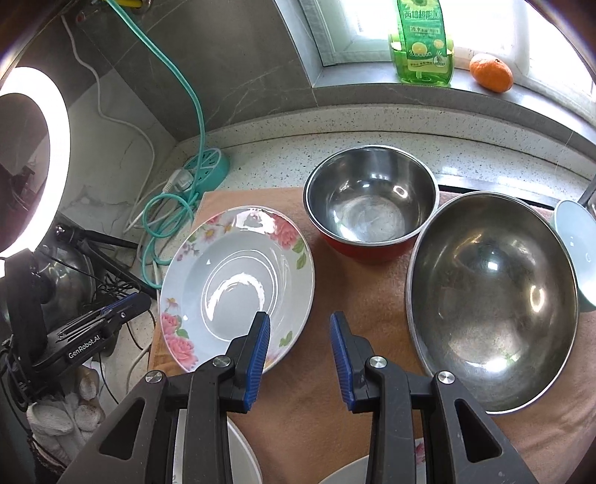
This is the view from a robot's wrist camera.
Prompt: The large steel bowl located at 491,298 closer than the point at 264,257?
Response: yes

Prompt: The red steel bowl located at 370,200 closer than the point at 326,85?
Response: yes

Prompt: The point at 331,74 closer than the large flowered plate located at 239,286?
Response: no

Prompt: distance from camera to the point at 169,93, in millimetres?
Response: 314 mm.

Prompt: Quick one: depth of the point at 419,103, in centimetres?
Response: About 25.4 cm.

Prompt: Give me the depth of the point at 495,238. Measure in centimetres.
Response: I'd say 12.4 cm.

